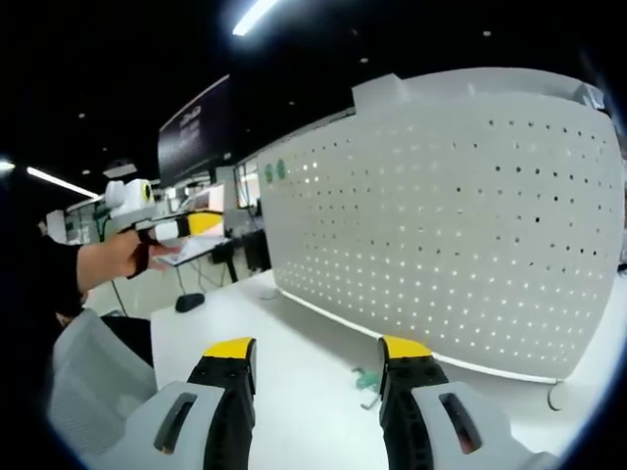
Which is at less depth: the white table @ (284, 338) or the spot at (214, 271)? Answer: the white table @ (284, 338)
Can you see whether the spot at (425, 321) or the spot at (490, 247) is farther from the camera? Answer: the spot at (425, 321)
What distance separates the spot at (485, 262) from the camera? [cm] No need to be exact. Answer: 18 cm
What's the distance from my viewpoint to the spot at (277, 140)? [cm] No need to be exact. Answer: 436 cm
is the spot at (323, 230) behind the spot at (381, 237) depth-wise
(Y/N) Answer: Y
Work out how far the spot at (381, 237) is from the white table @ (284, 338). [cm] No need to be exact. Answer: 26 cm
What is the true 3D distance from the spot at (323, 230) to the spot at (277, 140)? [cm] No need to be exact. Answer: 471 cm
